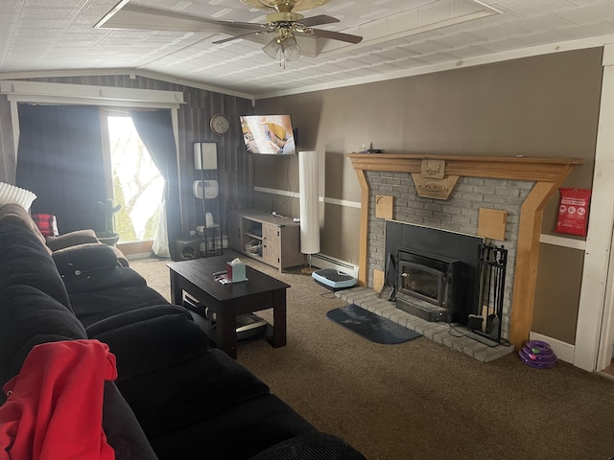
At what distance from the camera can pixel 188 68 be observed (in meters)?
5.20

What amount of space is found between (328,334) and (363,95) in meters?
2.58

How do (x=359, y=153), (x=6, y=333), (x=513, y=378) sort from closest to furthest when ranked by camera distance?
(x=6, y=333) < (x=513, y=378) < (x=359, y=153)

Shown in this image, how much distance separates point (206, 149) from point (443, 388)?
4.43 m

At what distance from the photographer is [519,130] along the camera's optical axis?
3502mm

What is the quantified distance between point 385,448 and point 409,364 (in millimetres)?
962

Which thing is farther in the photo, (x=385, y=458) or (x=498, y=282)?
(x=498, y=282)

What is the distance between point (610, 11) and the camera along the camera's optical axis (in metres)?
2.53

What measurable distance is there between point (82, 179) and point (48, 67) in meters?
1.31

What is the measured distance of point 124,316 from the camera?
260 cm

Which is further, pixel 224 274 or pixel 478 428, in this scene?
pixel 224 274

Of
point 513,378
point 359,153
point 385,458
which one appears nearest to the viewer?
point 385,458

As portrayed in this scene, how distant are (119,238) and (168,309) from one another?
11.8 ft

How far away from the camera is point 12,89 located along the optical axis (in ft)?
16.1

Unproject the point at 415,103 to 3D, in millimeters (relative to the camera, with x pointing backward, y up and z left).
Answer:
(-4301, 1183, -1021)

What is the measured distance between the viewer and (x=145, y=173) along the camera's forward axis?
621cm

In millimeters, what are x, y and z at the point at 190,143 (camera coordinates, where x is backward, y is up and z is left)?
(-6273, 1188, 1595)

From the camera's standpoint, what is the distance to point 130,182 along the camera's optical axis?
20.1 ft

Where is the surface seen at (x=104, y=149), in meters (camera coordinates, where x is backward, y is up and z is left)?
(-5.66, 0.99, 2.50)

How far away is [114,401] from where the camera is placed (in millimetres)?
1281

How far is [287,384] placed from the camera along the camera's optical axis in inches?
120

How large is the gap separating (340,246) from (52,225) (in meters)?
3.18

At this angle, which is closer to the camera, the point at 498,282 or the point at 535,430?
the point at 535,430
